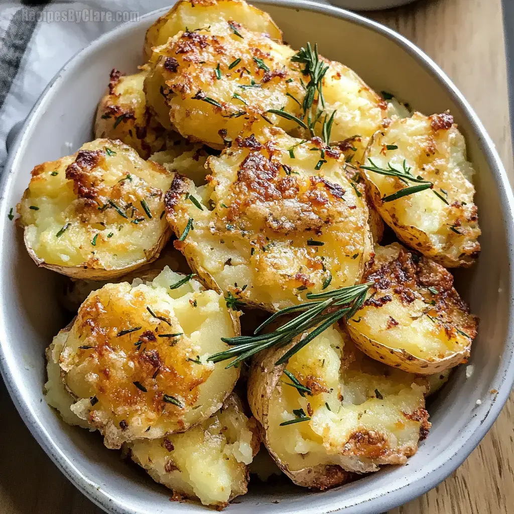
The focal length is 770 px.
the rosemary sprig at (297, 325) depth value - 252 mm
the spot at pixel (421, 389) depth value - 269 mm
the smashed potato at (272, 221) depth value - 258 mm
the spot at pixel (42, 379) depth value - 279 mm
